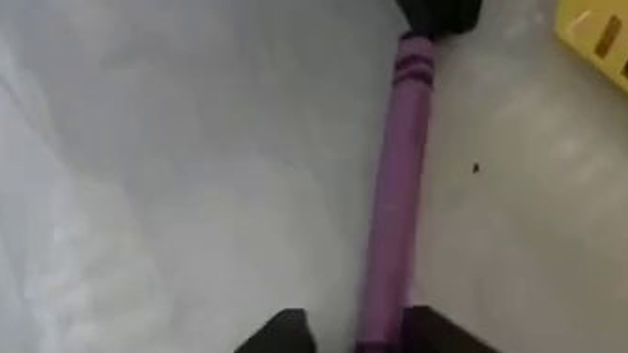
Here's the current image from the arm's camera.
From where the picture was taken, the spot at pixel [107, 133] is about 0.12m away.
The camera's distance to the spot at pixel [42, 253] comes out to 0.11m.
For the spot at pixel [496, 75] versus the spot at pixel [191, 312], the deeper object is the spot at pixel [496, 75].
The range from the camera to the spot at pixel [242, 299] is 0.10m.
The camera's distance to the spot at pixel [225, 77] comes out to 0.12m.
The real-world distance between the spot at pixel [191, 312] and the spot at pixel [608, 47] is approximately 0.09m.
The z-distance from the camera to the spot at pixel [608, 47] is 0.12m.
